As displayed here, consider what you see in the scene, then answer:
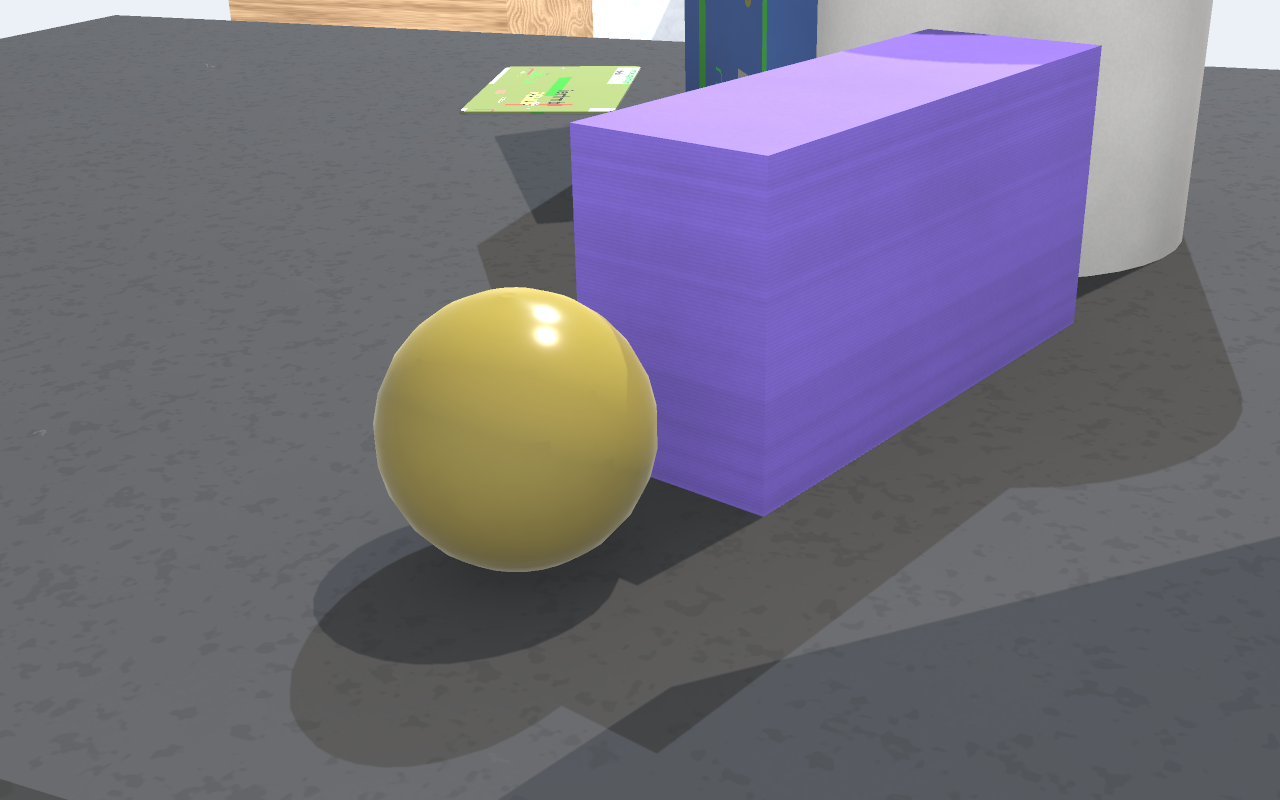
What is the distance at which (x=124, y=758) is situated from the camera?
16.8 cm

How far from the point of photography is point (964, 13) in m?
0.302

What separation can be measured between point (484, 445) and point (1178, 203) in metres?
0.213

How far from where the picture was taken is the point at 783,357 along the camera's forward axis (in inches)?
8.41

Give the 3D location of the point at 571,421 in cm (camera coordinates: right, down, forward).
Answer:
(-0.9, 0.3, 18.5)

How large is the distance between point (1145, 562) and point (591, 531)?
7.9 cm

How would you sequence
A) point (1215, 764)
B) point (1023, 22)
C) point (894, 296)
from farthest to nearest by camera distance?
point (1023, 22) > point (894, 296) > point (1215, 764)

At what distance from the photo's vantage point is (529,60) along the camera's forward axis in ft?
1.945

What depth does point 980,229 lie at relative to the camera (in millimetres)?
253

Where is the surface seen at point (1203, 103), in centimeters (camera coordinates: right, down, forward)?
(19.0, -10.0, 48.7)

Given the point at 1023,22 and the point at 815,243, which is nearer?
the point at 815,243

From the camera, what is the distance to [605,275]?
22.6 centimetres

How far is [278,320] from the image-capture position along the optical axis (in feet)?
1.008

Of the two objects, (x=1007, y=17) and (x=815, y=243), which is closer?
(x=815, y=243)

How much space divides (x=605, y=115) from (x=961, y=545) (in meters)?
0.085

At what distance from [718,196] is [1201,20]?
166 mm

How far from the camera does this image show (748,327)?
21.0cm
